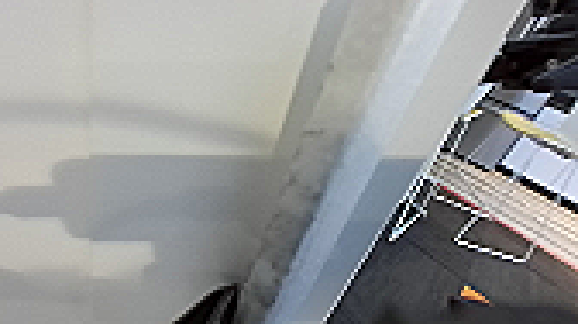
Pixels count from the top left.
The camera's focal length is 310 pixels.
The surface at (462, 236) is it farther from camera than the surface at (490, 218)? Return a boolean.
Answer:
False
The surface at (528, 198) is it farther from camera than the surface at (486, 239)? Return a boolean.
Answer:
True
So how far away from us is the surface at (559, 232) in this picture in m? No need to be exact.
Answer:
2.3 m.
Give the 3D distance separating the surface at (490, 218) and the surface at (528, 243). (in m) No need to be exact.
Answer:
0.3 m.
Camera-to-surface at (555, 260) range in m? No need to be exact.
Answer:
2.2 m.
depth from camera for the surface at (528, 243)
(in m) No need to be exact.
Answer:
2.3 m.
